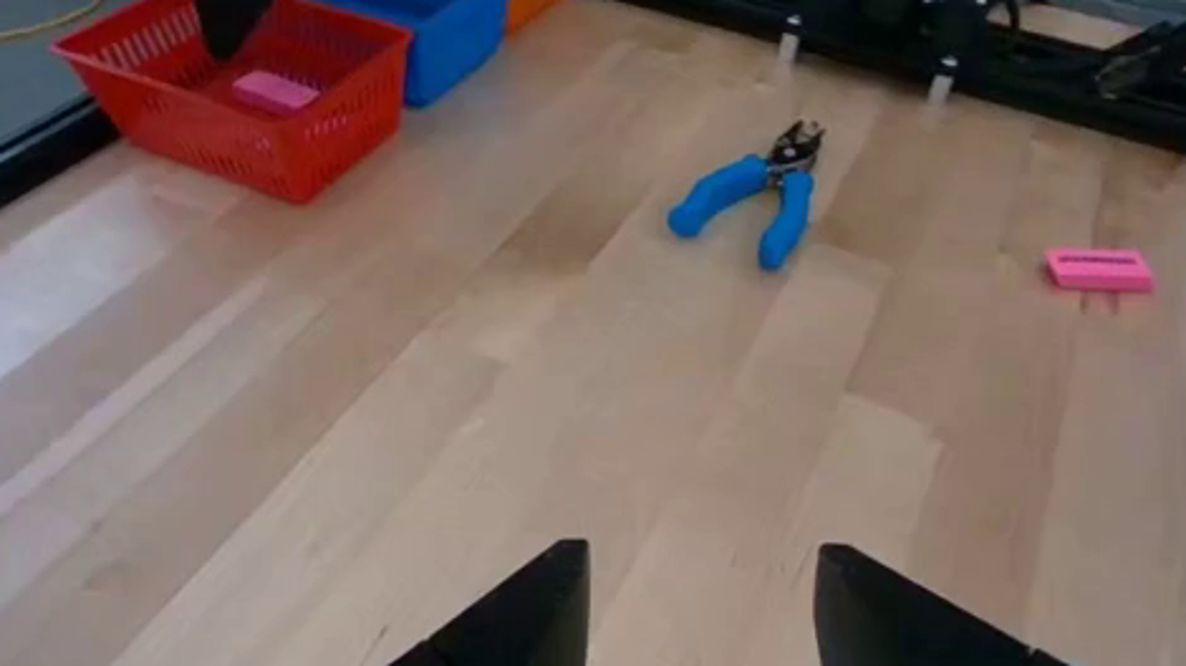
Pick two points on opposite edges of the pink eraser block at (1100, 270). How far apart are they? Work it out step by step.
Actual size ≈ 5.2 cm
Edge pixels: (1050, 268), (1148, 272)
Size in pixels = √((1148 - 1050)² + (272 - 268)²) = 98 px
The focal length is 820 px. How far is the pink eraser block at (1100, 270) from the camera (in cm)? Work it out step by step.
Distance from the camera = focal length · actual size / size in pixels = 820 · 5.2 / 98 = 43.5 cm
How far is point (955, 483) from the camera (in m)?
0.343
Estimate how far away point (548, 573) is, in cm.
9.2
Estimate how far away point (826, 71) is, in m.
0.564
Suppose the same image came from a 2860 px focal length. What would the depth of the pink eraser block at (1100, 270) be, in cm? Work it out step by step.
Distance from the camera = focal length · actual size / size in pixels = 2860 · 5.2 / 98 = 151.8 cm
